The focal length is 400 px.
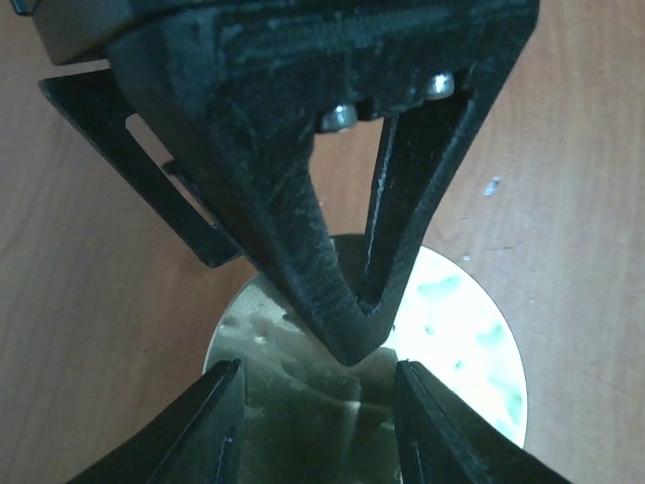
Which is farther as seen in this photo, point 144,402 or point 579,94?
point 579,94

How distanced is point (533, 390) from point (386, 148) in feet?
0.448

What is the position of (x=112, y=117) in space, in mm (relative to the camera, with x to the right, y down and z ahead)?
(-62, -38, 117)

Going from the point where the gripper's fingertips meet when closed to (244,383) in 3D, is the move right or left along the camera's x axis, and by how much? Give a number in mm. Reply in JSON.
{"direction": "left", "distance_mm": 19}

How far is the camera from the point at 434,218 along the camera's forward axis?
17.5 centimetres

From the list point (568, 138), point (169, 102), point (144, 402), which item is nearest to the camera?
point (169, 102)

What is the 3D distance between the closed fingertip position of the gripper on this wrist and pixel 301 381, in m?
0.006

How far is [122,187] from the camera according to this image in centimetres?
17.7

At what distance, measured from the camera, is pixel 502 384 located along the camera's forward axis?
0.099 meters

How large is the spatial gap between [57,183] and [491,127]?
0.201m

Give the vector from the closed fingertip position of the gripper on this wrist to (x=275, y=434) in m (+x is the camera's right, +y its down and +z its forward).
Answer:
(-0.011, 0.012, 0.001)

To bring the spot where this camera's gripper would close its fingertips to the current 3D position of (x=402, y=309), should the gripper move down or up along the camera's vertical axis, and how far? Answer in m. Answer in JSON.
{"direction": "up", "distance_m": 0.018}

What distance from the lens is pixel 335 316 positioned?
75mm

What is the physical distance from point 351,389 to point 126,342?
0.112 meters

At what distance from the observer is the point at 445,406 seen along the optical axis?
68mm

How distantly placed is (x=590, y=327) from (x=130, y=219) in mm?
205

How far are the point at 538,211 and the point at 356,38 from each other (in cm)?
16.3

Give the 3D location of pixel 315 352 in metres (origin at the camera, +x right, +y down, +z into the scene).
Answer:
(-0.001, 0.027, 0.099)

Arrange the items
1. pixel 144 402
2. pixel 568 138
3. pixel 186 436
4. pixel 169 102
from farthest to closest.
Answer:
pixel 568 138, pixel 144 402, pixel 186 436, pixel 169 102

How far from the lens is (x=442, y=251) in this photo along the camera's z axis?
6.77 inches

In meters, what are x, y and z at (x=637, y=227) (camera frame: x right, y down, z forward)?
(0.142, -0.007, 0.174)

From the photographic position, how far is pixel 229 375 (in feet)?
0.274

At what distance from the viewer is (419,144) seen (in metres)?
0.074

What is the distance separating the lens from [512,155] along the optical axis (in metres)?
0.180

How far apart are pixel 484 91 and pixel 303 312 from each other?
1.91 inches

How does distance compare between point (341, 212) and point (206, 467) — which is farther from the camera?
point (341, 212)

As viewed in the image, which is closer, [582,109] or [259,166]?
[259,166]
